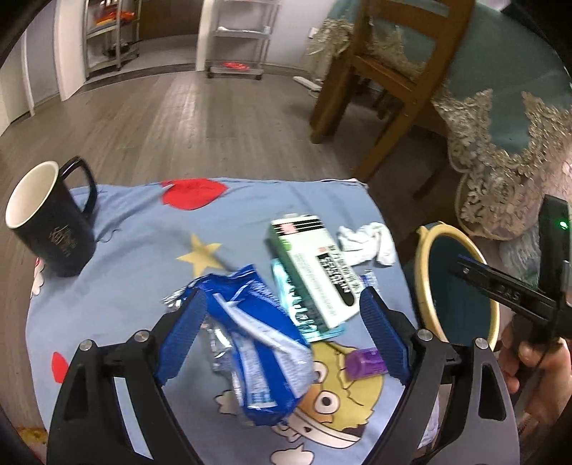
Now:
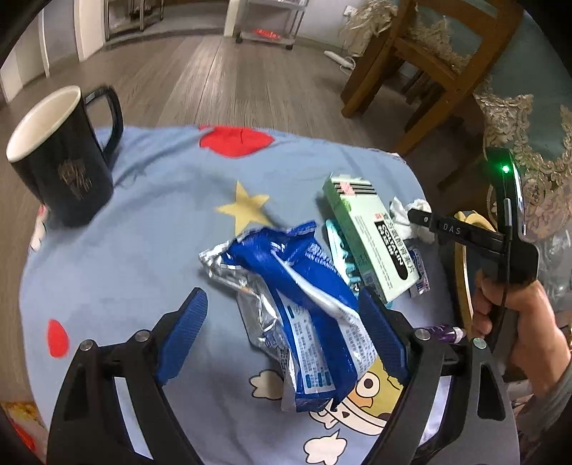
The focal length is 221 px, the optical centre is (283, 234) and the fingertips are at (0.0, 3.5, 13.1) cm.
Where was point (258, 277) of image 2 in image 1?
[209, 315]
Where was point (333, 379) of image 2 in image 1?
[274, 396]
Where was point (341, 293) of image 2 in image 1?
[282, 324]
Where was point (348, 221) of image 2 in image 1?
[288, 259]
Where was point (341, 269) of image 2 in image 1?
[286, 302]
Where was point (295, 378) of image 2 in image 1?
[241, 395]
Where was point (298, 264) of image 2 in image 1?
[244, 302]
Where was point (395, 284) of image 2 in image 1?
[339, 311]
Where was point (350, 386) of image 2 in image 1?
[289, 403]
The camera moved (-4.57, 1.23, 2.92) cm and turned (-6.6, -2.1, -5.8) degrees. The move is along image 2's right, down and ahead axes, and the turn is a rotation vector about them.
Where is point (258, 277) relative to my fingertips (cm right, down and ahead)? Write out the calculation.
Match in image 1: (209, 315)
Lens distortion: too large to triangulate
Depth ≈ 14.9 cm
Right of the camera = (x - centre x) · depth / focal length = (258 - 283) · 14.9 / 221 = -1.7 cm
Down from the camera = (y - centre y) · depth / focal length = (277 - 234) · 14.9 / 221 = 2.9 cm
From the fingertips = (right, down, depth) - fingertips = (-1.7, 2.9, 14.9) - (0.0, 3.5, 13.1) = (-1.7, -0.6, 1.8) cm
Between the fingers? no
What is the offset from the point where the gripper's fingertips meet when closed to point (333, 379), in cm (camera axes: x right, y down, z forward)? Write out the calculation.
Match in image 1: (274, 396)
Lens distortion: too large to triangulate
Depth ≈ 11.8 cm
Right of the camera ≈ 3.2 cm
Down from the camera ≈ 9.4 cm
From the fingertips = (right, down, depth) - fingertips = (3.2, 9.4, 11.8) - (0.0, 3.5, 13.1) = (3.2, 5.9, -1.3) cm
Between the fingers? no
